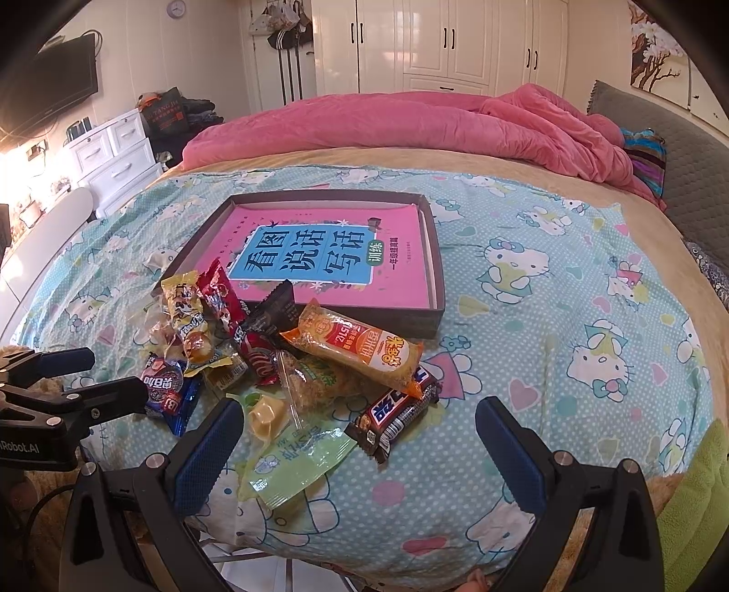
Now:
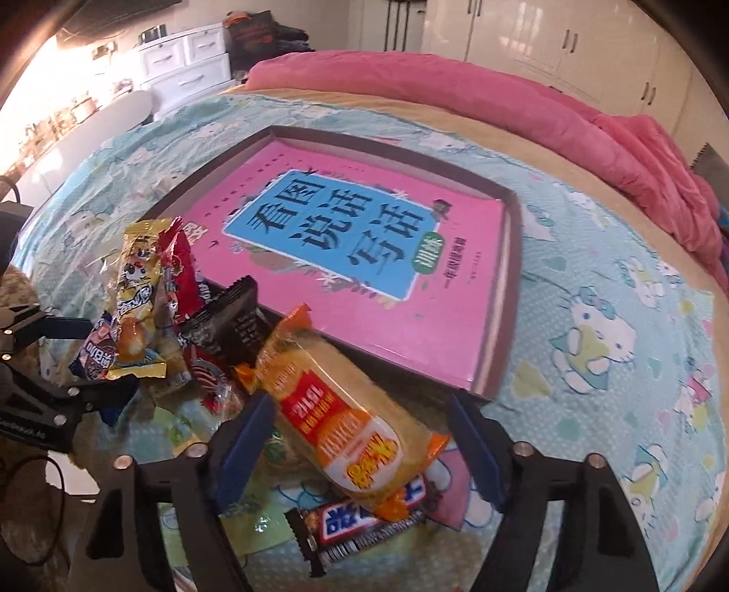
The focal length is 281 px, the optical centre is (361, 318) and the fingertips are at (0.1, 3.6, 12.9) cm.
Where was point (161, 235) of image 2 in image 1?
[200, 277]
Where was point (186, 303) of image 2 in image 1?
[235, 314]
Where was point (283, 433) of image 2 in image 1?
[329, 363]
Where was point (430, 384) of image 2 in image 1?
[406, 313]
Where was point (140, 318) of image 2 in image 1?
[202, 331]
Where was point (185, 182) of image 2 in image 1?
[183, 251]
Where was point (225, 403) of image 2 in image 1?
[283, 362]
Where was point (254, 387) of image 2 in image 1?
[303, 337]
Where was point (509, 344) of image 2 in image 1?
[441, 281]
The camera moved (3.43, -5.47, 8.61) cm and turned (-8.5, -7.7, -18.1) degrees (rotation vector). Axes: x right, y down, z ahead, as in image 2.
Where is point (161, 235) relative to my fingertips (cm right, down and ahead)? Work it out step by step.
Same point in image 1: (200, 277)
Lens distortion: too large to triangulate
Depth by eye ≈ 13.4 cm
Right of the camera ≈ -12.3 cm
Down from the camera ≈ -5.1 cm
Offset = (right, down, depth) - fingertips = (-12.3, -5.1, 13.4) - (0.1, 3.6, 12.9) = (-12.4, -8.7, 0.5) cm
Between the fingers? no
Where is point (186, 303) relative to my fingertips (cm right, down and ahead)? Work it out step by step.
Same point in image 1: (235, 314)
Lens distortion: too large to triangulate
Depth by eye ≈ 13.4 cm
Right of the camera ≈ -9.7 cm
Down from the camera ≈ -0.8 cm
Offset = (right, down, depth) - fingertips = (-9.7, -0.8, 13.4) - (0.1, 3.6, 12.9) = (-9.8, -4.4, 0.5) cm
Between the fingers? no
